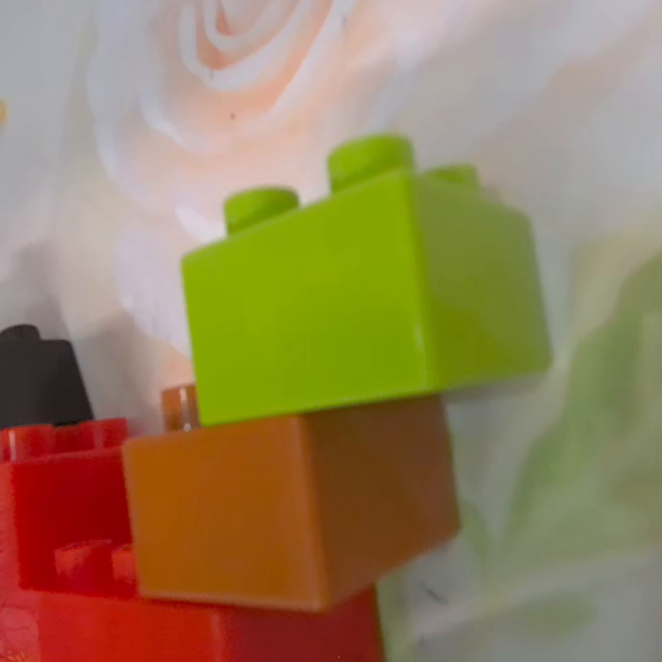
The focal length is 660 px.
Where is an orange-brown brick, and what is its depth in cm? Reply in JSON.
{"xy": [276, 509], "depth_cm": 7.6}
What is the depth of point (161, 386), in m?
0.134
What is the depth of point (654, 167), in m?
0.076
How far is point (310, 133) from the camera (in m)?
0.107
